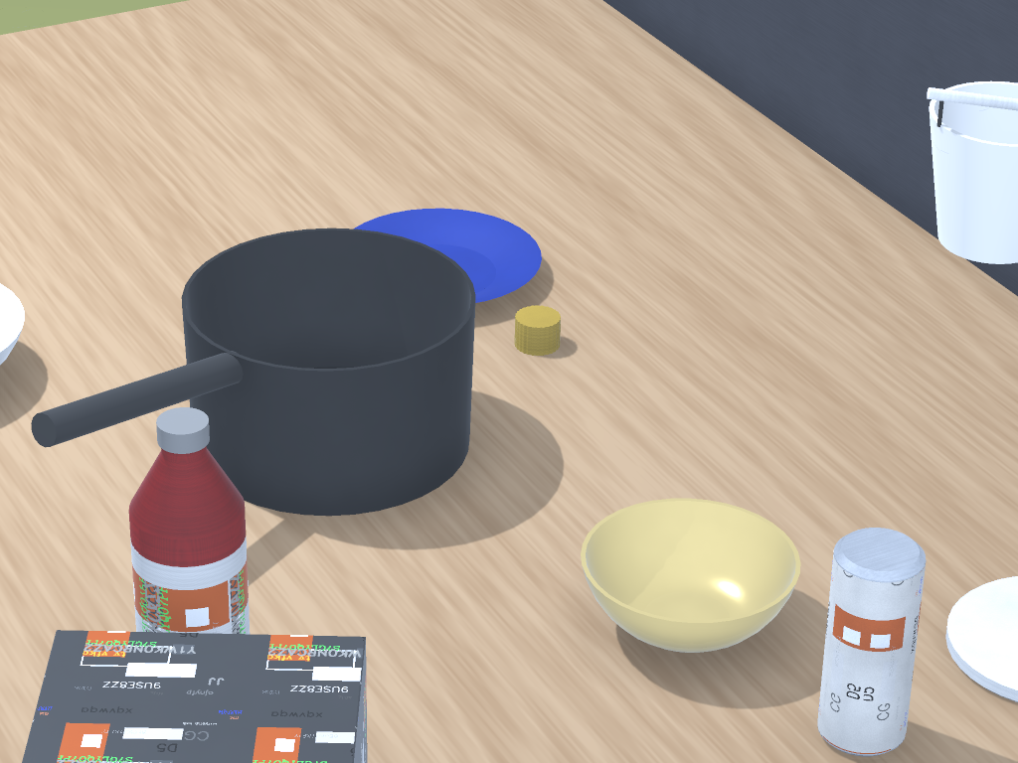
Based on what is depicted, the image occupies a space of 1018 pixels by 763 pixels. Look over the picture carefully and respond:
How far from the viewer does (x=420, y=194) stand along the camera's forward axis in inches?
89.03

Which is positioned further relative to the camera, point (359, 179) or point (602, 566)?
point (359, 179)

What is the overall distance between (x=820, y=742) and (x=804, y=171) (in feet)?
2.528

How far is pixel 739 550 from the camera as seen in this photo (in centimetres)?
177.8

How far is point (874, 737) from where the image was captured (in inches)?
64.06

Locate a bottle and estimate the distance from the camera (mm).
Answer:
(188, 536), 1583 mm

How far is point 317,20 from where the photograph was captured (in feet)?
8.410

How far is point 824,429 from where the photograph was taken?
1.956 m

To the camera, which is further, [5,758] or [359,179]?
[359,179]

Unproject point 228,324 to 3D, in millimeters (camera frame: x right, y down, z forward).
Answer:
(-199, -41, 1953)

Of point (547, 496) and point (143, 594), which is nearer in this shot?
point (143, 594)

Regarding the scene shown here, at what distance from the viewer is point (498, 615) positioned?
5.761 feet

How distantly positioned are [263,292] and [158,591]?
406 mm

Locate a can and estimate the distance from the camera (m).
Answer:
(871,641), 1.591 m

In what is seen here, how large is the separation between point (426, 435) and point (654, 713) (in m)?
0.282

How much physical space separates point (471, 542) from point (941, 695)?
332 millimetres

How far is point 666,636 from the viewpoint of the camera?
168.4 cm

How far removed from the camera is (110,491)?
6.142 feet

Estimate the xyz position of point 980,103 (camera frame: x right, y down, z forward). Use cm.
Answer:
(26.3, -15.5, 153.6)
